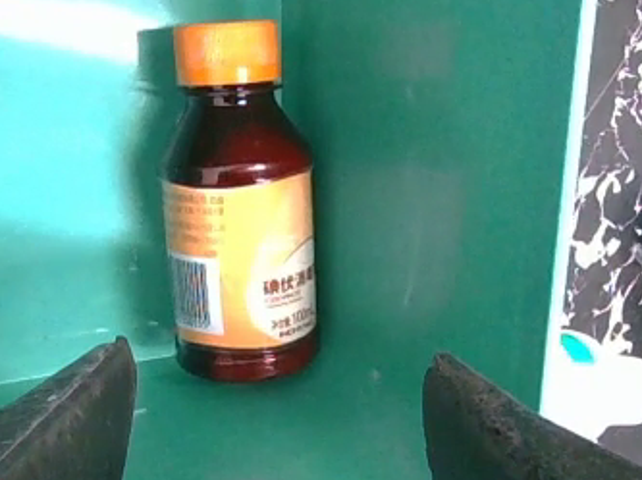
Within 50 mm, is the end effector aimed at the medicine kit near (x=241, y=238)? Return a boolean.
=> true
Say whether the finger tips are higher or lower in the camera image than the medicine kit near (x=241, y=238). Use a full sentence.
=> In the camera image, the finger tips appear lower than the medicine kit near (x=241, y=238).
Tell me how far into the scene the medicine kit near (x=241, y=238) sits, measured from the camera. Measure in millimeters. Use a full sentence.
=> The distance between the camera and the medicine kit near (x=241, y=238) comes out to 201 mm.
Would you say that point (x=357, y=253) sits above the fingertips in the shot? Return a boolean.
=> True.
